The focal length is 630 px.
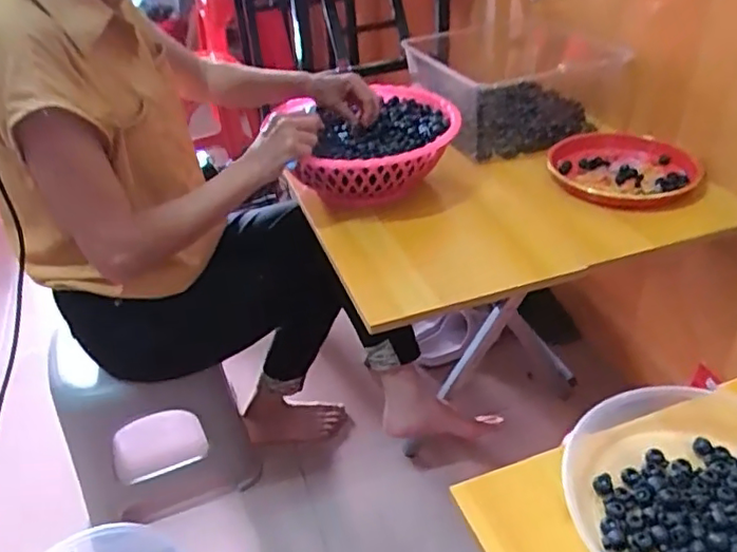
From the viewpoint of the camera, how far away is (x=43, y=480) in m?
1.402

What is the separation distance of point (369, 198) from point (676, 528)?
1.967ft

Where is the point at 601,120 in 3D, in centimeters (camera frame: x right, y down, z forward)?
(42.4, -28.3, 114.9)

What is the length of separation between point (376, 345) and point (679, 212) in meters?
0.510

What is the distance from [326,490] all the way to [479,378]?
394 mm

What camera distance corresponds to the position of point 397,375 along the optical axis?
42.84 inches

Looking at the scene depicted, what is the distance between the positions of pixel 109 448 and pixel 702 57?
1119 mm

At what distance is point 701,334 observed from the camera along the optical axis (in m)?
1.119

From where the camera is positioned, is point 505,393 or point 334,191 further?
point 505,393

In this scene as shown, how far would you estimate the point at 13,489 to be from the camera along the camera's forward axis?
4.532 feet

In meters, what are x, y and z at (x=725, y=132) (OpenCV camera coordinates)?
(0.558, -0.224, 0.987)

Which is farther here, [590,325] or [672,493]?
[590,325]

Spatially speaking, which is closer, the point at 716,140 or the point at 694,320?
the point at 716,140

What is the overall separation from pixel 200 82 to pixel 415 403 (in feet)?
2.122

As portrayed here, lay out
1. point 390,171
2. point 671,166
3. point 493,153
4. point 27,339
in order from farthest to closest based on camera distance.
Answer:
point 27,339
point 493,153
point 671,166
point 390,171

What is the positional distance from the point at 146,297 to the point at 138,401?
0.242 metres

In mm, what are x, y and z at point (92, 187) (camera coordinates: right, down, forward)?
(-320, -103, 718)

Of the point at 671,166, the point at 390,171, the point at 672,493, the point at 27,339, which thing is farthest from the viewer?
the point at 27,339

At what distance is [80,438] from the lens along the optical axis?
1.033m

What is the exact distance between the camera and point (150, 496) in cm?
108.6

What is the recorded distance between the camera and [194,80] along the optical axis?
101.1 cm

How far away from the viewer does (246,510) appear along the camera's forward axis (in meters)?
1.146

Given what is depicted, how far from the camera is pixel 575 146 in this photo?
1.079 m
